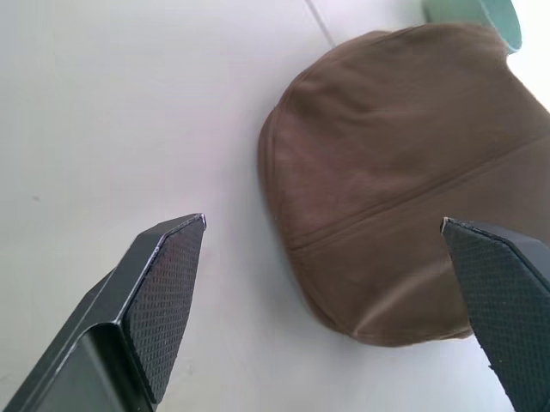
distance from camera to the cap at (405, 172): 20.3 cm
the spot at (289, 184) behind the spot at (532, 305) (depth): 12.8 cm
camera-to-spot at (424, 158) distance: 20.5 cm
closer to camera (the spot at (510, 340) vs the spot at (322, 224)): the spot at (510, 340)
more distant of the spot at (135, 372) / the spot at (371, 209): the spot at (371, 209)
